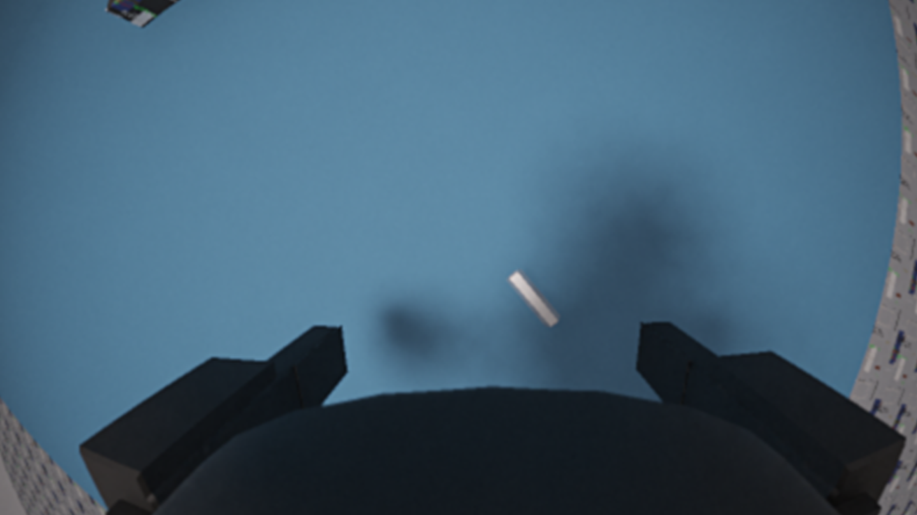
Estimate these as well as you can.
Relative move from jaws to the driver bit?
0.019 m right, 0.009 m up and 0.042 m forward
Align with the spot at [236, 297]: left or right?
left
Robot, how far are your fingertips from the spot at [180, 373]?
about 0.222 m
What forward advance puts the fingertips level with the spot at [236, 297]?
about 0.054 m
